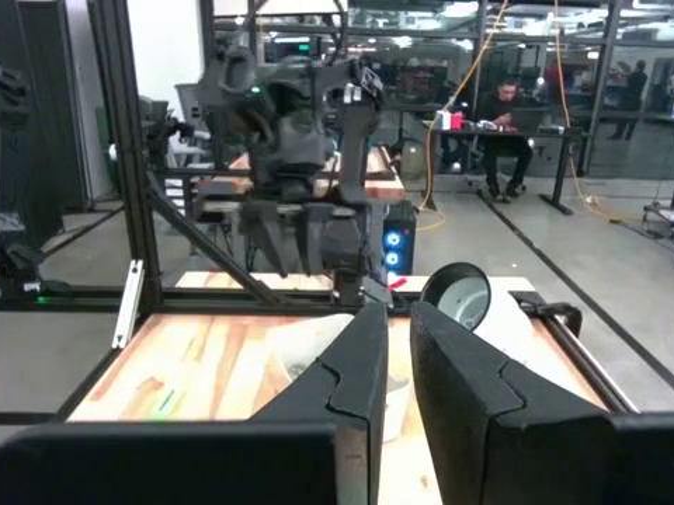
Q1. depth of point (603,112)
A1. It's roughly 383.4 cm from the lens.

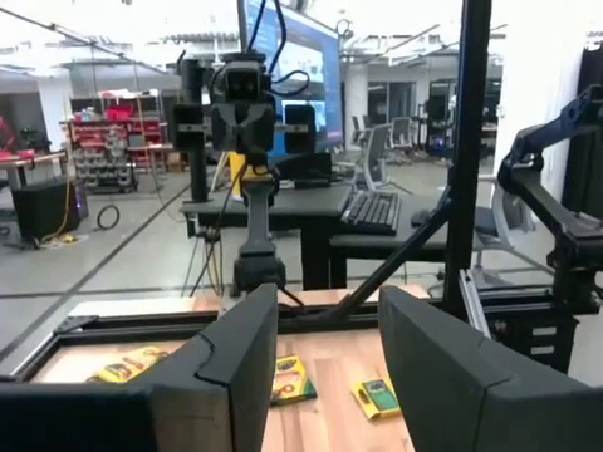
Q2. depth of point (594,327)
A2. It's roughly 230.2 cm from the lens.

